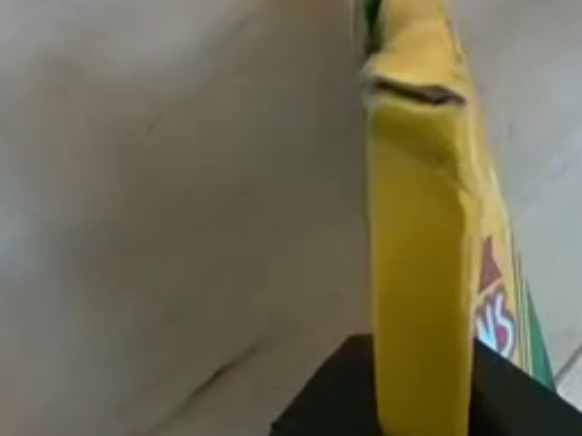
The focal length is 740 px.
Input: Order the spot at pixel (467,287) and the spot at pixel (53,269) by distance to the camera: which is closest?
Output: spot at pixel (467,287)
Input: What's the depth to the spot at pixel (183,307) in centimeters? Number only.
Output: 10.3
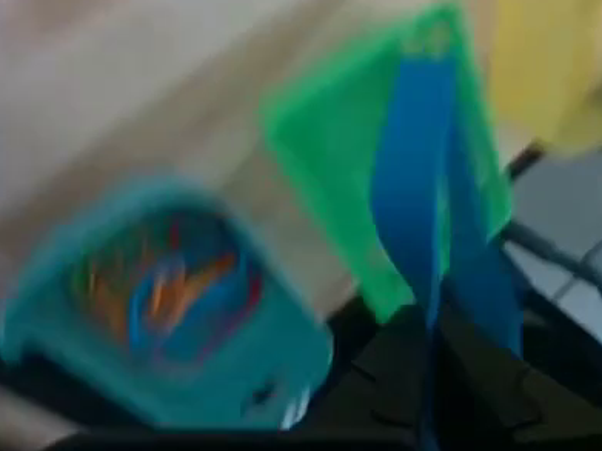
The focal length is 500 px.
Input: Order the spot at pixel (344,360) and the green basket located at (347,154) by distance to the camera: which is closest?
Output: green basket located at (347,154)
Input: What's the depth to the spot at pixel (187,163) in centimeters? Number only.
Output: 27.2
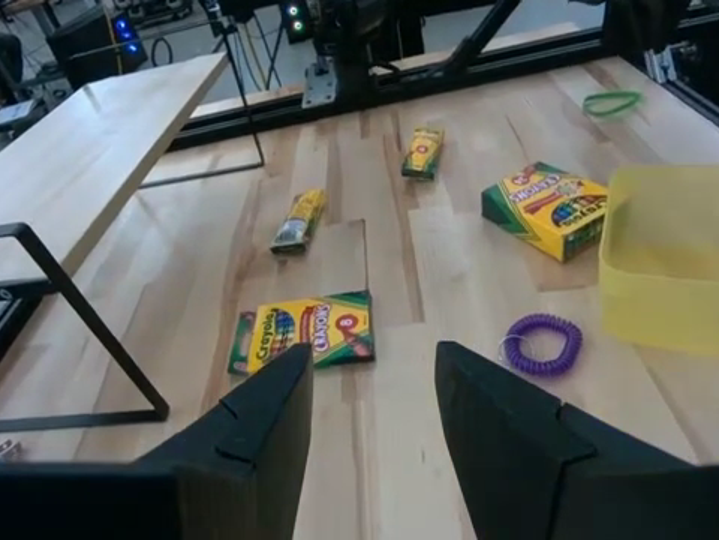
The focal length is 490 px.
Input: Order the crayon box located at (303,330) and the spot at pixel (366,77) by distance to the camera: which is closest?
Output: crayon box located at (303,330)
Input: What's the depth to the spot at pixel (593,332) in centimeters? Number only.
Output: 34.5
